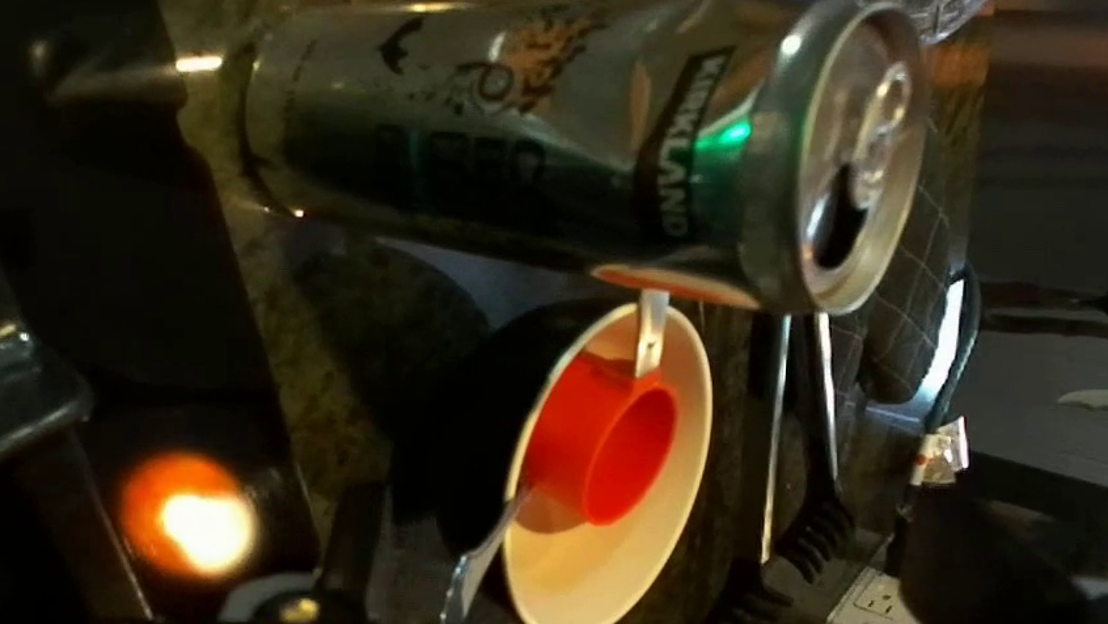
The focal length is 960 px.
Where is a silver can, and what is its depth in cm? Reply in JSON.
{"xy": [651, 140], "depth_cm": 16.7}
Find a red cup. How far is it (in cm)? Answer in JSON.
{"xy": [599, 442], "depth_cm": 29.9}
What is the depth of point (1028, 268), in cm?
187.5
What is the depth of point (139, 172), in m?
0.23
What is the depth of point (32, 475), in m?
0.20
